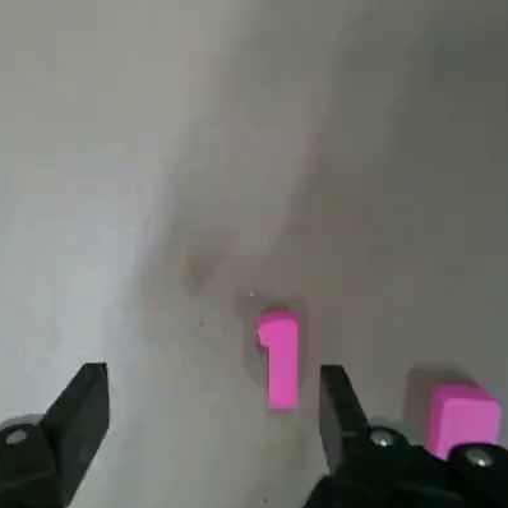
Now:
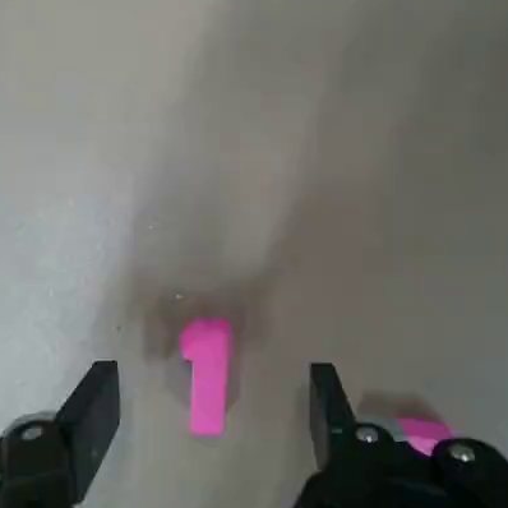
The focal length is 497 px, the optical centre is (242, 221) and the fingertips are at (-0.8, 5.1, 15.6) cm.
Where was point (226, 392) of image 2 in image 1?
[298, 372]
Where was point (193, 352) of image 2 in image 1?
[267, 340]
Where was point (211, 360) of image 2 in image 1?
[283, 345]
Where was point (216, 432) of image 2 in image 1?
[291, 406]
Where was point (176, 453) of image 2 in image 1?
[256, 427]
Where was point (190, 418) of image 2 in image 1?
[269, 395]
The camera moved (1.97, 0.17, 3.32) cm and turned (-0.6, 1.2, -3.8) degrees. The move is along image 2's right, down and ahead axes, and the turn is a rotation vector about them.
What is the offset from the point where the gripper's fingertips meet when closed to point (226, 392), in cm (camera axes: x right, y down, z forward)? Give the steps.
Match in image 1: (298, 372)
Lens distortion: small
With the camera's turn undone = (298, 372) rotated by (0.6, -1.2, 3.8) degrees = (277, 369)
Shift in x = 277 − 226 = 51 px
Pixels from centre = 277 − 242 = 35 px
Depth = (focal length × move right − pixels from centre × move ahead) ÷ shift = (497 × 1.97 − 35 × 3.32) ÷ 51 = (979.09 − 116.2) ÷ 51 = 862.89 ÷ 51 = 16.9 cm
Right of the camera = (x − centre x) × depth ÷ focal length = (226 − 242) × 16.9 ÷ 497 = -0.5 cm
Down from the camera = (y − centre y) × depth ÷ focal length = (392 − 221) × 16.9 ÷ 497 = 5.8 cm
From the fingertips = (right, down, depth) − fingertips = (-0.5, 5.8, 16.9) − (-0.8, 5.1, 15.6) = (0.3, 0.7, 1.3) cm
Would the fingertips close on that exact spot? maybe
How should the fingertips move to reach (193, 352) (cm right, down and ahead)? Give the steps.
Match in image 1: (267, 340)
Lens distortion: small
With the camera's turn undone = (267, 340) rotated by (0.6, -1.2, 3.8) degrees = (249, 335)
Shift in x = 249 − 193 = 56 px
Pixels from centre = 249 − 242 = 7 px
Depth = (focal length × move right − pixels from centre × move ahead) ÷ shift = (497 × 1.97 − 7 × 3.32) ÷ 56 = (979.09 − 23.24) ÷ 56 = 955.85 ÷ 56 = 17.1 cm
Right of the camera = (x − centre x) × depth ÷ focal length = (193 − 242) × 17.1 ÷ 497 = -1.7 cm
Down from the camera = (y − centre y) × depth ÷ focal length = (352 − 221) × 17.1 ÷ 497 = 4.5 cm
From the fingertips = (right, down, depth) − fingertips = (-1.7, 4.5, 17.1) − (-0.8, 5.1, 15.6) = (-0.9, -0.6, 1.5) cm
Would the fingertips close on that exact spot? no
